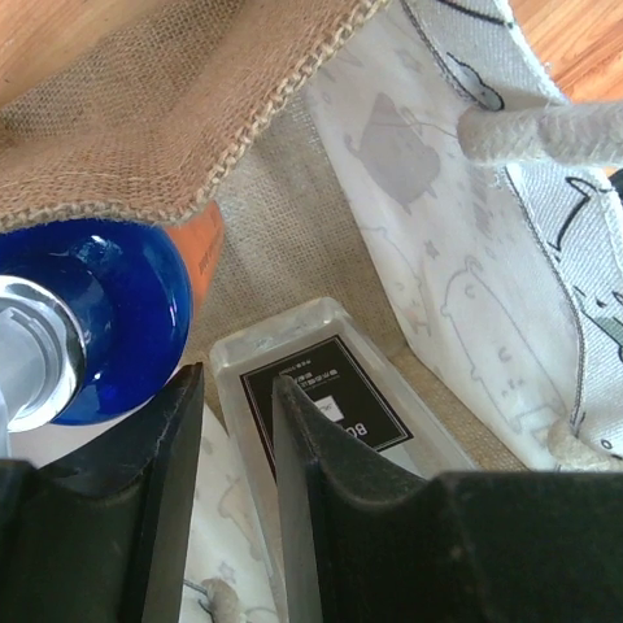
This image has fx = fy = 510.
the black label seen at x=334, y=390 distance along gripper axis = 31 mm
the blue-capped pump bottle seen at x=94, y=305 offset from gripper (L/R) = left by 36 mm
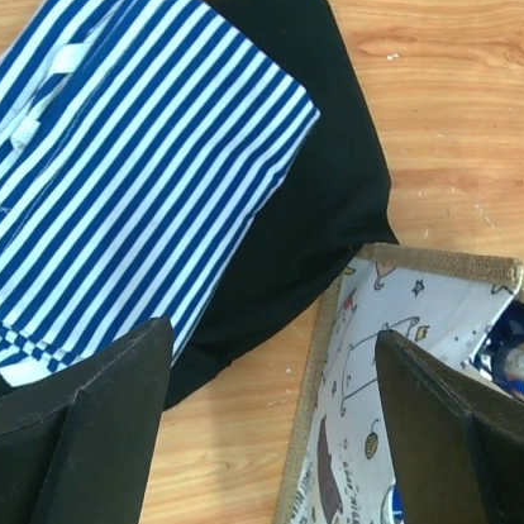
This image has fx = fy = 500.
the striped clothing seen at x=114, y=168 distance along gripper axis = 120 mm
the striped clothing seen at x=114, y=168 offset from gripper (L/R) = left by 83 mm
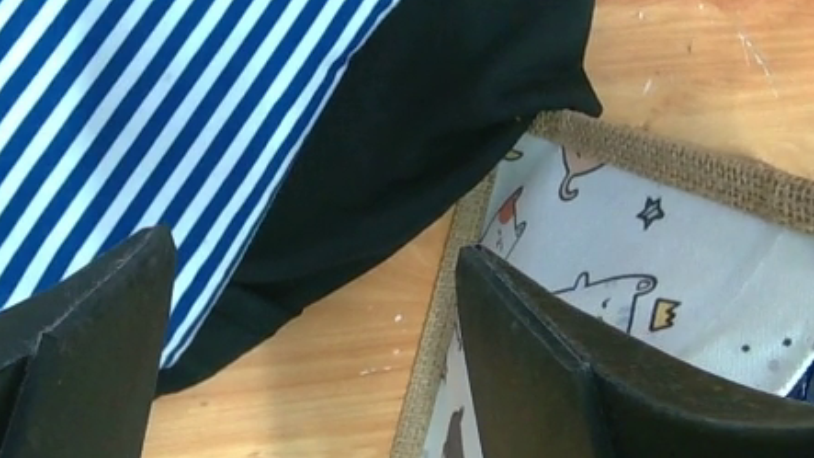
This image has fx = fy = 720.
the folded clothing seen at x=85, y=11 distance along gripper axis = 78 mm
the folded clothing seen at x=85, y=11 offset from gripper (L/R) = left by 65 mm
